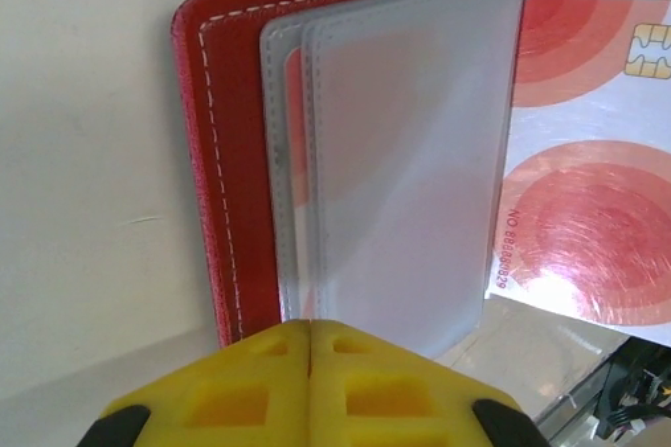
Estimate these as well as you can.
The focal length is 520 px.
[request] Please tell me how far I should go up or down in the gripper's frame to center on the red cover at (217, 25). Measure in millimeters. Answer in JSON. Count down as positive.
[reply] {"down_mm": -57}
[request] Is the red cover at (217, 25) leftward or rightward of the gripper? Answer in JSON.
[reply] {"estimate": "left"}
